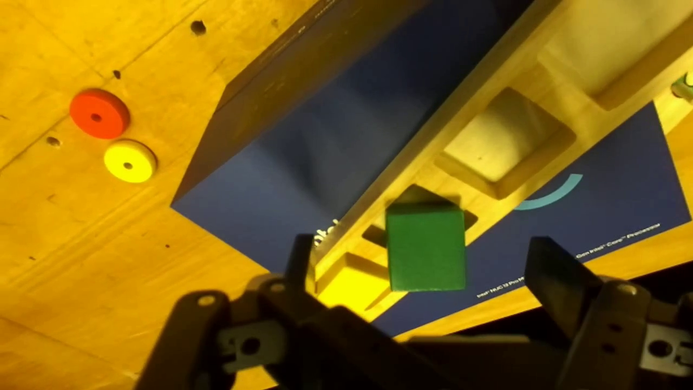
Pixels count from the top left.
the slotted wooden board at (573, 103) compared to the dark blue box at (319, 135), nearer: slotted wooden board
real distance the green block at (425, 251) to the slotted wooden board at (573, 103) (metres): 0.08
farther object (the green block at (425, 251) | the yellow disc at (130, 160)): yellow disc
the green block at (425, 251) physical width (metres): 0.03
